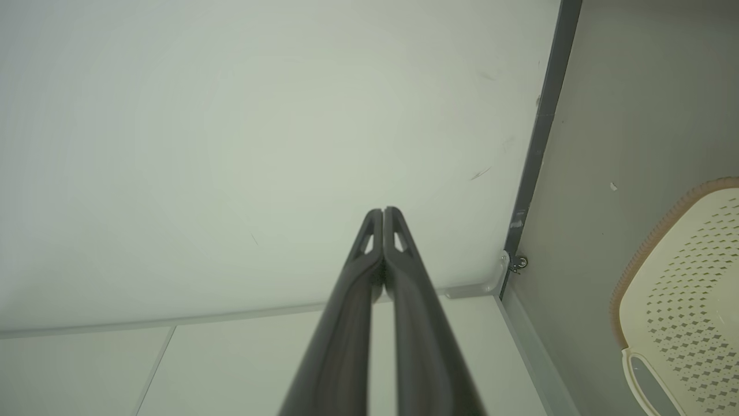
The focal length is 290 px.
The distance between the lens and point (605, 57) is 51 cm.
The estimated distance from point (541, 260) to point (261, 56) is 89 cm.
Point (541, 260) is at a depth of 82 cm.
Seen from the camera, point (261, 56) lies at a depth of 56 cm.
From the lens, point (365, 197) is about 79 cm away.
The camera's distance to point (539, 66) comes out to 61 cm.
The straight-line distance between point (539, 66) and point (354, 170) is 48 cm.
